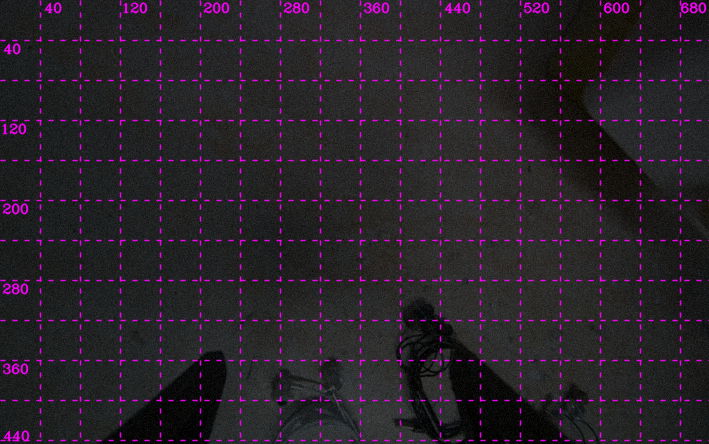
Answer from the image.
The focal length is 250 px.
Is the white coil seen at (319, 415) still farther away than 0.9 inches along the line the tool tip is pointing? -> yes
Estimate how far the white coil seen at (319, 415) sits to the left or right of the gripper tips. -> left: 0.6 inches
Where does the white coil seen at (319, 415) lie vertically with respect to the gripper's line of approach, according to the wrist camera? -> down: 3.9 inches
